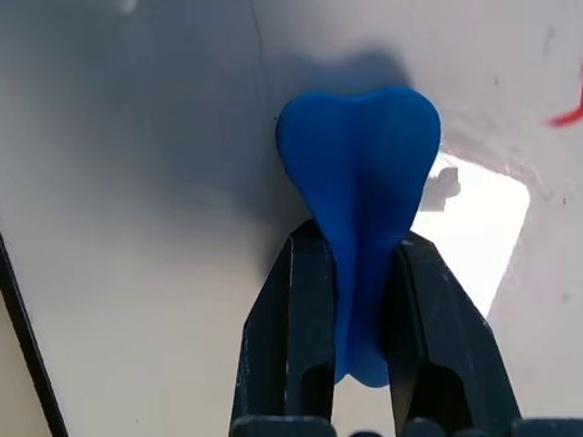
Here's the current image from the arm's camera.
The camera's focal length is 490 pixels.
How far is it from pixel column 347, row 411 over to the eraser at column 361, row 174?
a) 4 centimetres b) 2 centimetres c) 19 centimetres d) 9 centimetres
d
distance pixel column 308, row 135 and pixel column 457, row 338
a) 2 centimetres b) 5 centimetres c) 3 centimetres
b
What's the depth of pixel column 325, row 157 in this frame?
a) 28 centimetres b) 11 centimetres c) 6 centimetres d) 17 centimetres
b
Of the eraser at column 361, row 174 and pixel column 450, row 191, which one is farther from the camera?
a) pixel column 450, row 191 b) the eraser at column 361, row 174
a
Would you say pixel column 457, row 338 or pixel column 342, row 79 is farther from the camera?
a) pixel column 457, row 338 b) pixel column 342, row 79
b
